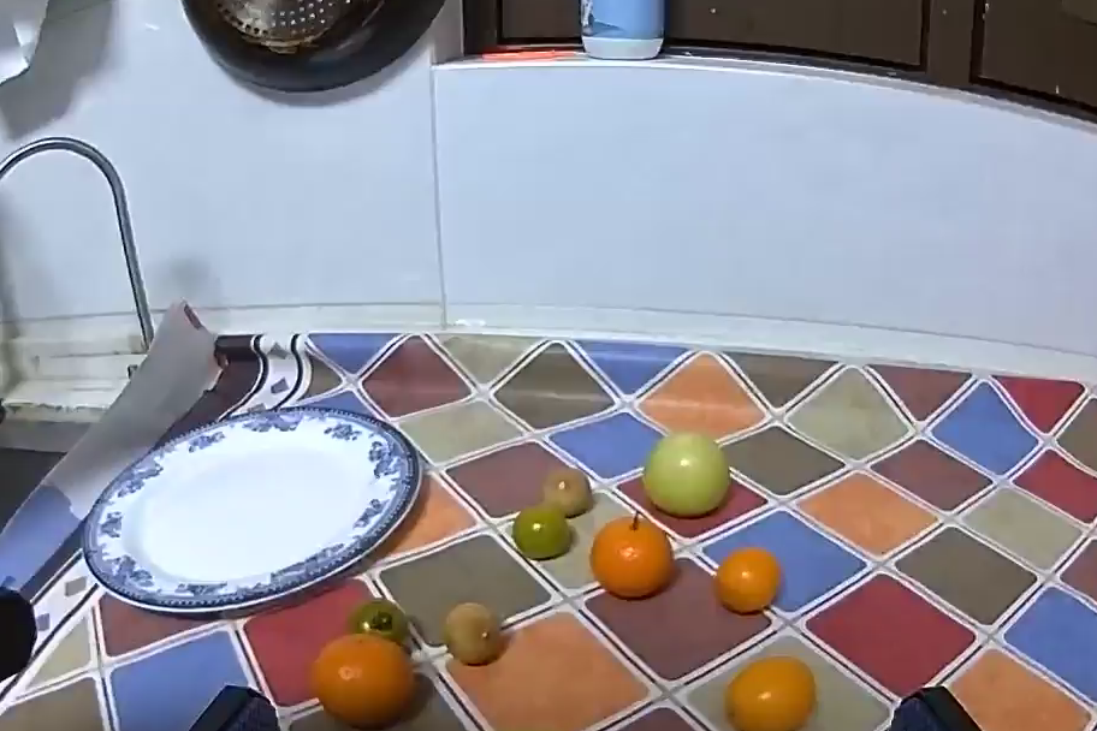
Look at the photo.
Suppose one were moved onto the camera's line of sight to the other, both keeping their distances. Which of the pale green apple or the large orange @ (365, 678) would do the blocking?

the large orange

Which horizontal direction in the image must a gripper holding the pale green apple go to deliver it to the large orange @ (365, 678), right or left?

left

In the OpenGL convention, where the camera looks down the negative z axis, which object has a z value nearer to zero, the pale green apple or the small orange @ (770, 696)?

the small orange

If the large orange @ (365, 678) and the pale green apple got mixed up and traded places, where would the pale green apple sit relative to the large orange @ (365, 678) afterward, left or right?

left

